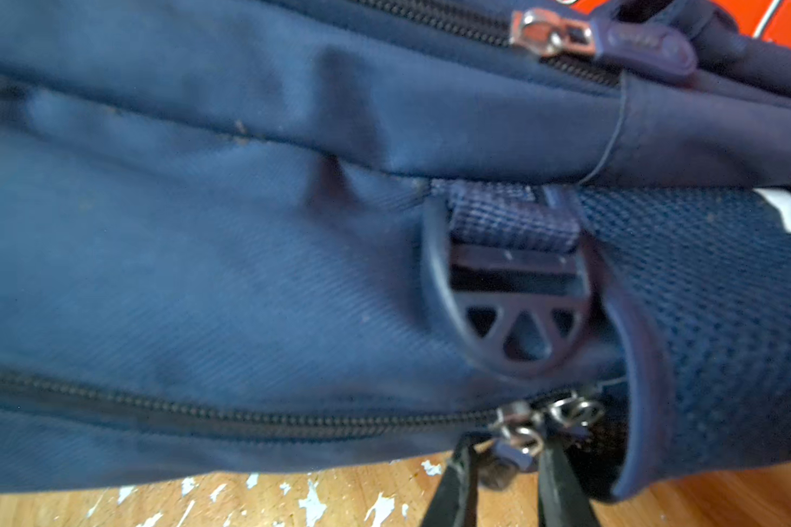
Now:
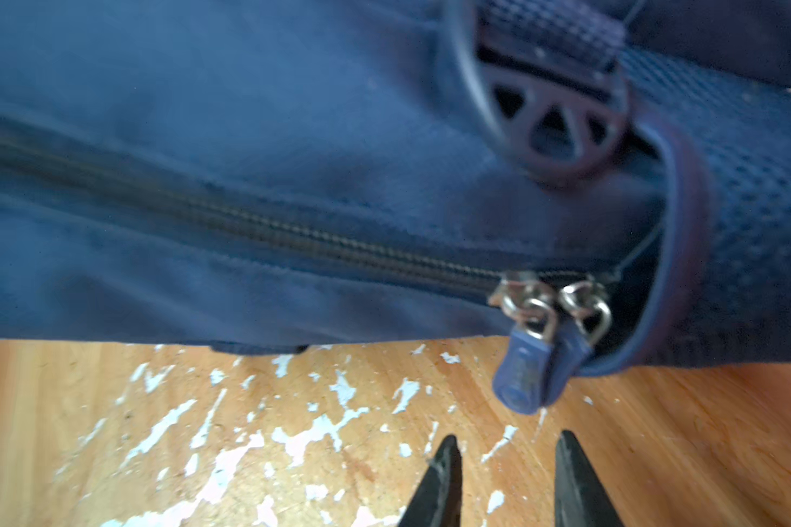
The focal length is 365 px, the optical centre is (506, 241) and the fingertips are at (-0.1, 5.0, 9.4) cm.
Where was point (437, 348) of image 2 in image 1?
[418, 455]
